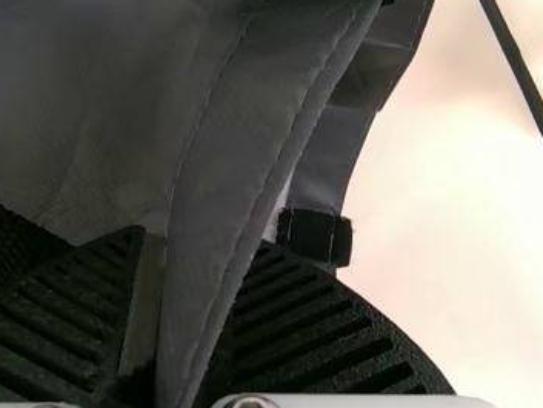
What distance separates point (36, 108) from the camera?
Looks like 22.5 centimeters.

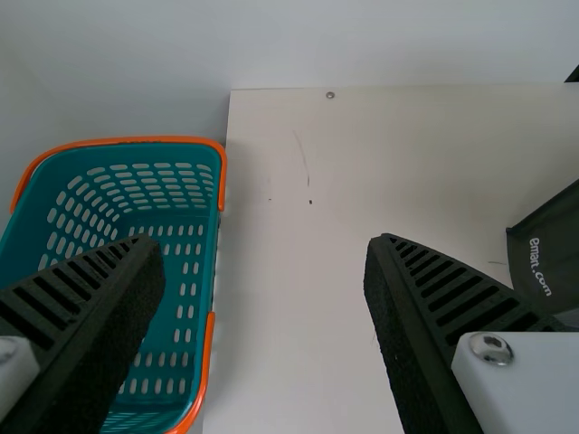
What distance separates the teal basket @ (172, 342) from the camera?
Looks like 51.1 centimeters.

